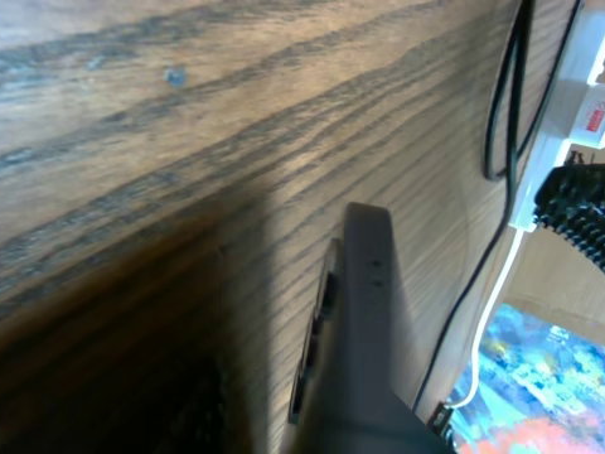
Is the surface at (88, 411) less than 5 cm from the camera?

No.

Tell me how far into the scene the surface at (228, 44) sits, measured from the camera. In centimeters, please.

6.8

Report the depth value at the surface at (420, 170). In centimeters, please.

16.5

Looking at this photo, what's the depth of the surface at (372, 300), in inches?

2.9

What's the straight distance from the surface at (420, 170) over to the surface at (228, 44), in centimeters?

11.4

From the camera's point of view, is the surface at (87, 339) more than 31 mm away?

Yes.

